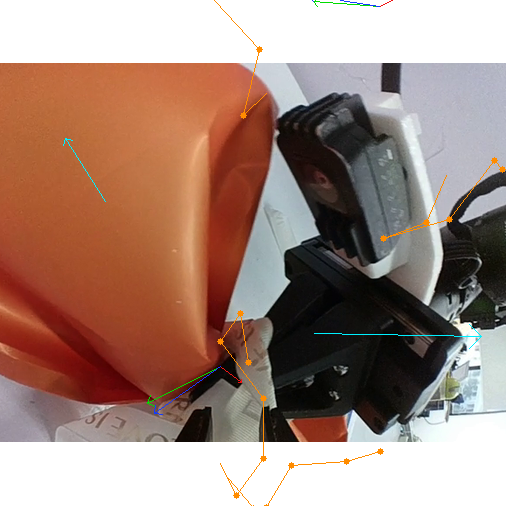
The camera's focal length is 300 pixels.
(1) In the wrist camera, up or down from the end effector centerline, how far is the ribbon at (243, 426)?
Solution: Down by 5 mm
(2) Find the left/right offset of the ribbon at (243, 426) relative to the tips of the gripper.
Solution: Right by 1 mm
